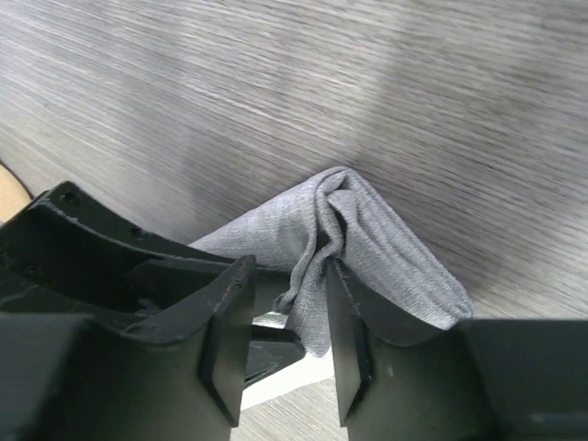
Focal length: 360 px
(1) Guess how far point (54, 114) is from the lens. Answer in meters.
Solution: It's 0.261 m away.
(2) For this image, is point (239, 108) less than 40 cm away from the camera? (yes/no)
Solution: yes
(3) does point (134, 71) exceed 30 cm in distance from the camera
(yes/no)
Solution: no
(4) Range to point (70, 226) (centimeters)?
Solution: It's about 15.2 cm away.
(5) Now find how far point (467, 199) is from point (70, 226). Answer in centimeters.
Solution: ~16.0 cm
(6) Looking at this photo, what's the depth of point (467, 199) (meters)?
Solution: It's roughly 0.130 m from the lens.
